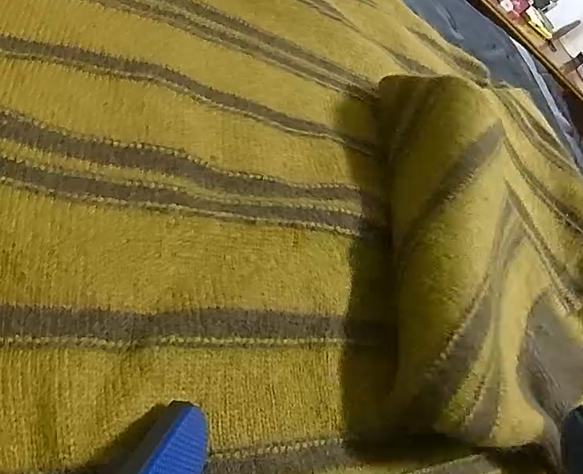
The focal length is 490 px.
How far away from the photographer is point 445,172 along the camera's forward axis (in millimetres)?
190

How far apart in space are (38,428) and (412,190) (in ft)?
0.513

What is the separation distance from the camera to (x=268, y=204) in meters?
0.165

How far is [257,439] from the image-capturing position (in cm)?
12.2

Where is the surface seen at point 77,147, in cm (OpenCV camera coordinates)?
(-6.2, -2.6, 13.2)

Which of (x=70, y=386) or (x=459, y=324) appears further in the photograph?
(x=459, y=324)

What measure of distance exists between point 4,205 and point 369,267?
124mm

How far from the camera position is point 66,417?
0.097 metres

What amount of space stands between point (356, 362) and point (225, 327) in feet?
0.154

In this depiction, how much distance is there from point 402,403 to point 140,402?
0.265 ft

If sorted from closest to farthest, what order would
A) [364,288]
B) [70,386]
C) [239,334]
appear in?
[70,386], [239,334], [364,288]

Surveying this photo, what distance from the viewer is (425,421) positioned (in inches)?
5.66

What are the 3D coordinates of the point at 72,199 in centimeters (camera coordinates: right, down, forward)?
(-5.9, -1.1, 12.4)

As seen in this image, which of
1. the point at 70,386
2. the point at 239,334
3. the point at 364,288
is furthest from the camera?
the point at 364,288

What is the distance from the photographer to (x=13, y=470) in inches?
3.32

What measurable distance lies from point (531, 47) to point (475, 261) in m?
1.652

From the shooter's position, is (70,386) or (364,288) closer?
(70,386)

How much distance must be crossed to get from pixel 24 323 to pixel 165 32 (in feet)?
0.398

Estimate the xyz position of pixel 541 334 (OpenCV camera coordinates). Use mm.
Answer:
(125, 48, 223)

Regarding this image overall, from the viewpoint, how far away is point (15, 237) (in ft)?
0.358

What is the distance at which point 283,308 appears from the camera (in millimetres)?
148

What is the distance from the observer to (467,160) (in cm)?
19.3

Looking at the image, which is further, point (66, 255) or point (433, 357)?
point (433, 357)
